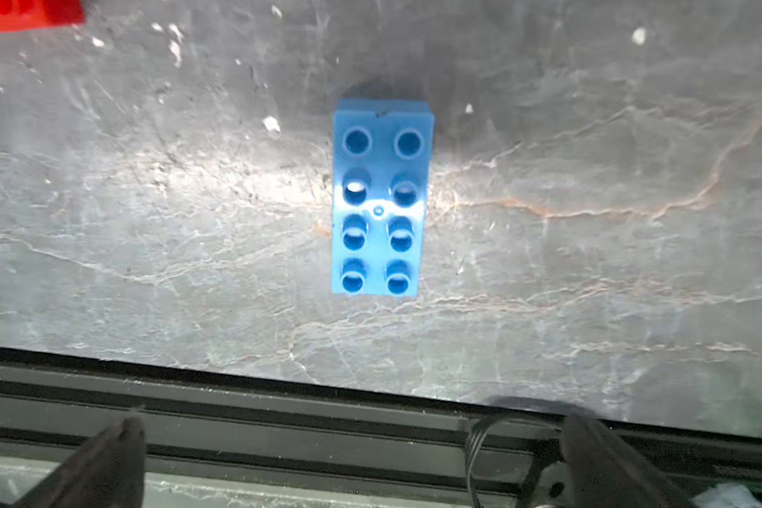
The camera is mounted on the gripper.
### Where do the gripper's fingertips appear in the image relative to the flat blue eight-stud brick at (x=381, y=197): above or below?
The gripper's fingertips appear below the flat blue eight-stud brick at (x=381, y=197) in the image.

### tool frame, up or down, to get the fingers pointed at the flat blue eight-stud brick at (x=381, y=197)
Shift up.

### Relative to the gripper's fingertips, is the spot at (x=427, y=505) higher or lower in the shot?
In the shot, the spot at (x=427, y=505) appears lower than the gripper's fingertips.

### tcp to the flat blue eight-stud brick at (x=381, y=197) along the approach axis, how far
Something like 65 mm.

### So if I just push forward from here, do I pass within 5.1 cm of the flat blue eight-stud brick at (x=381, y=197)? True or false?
true

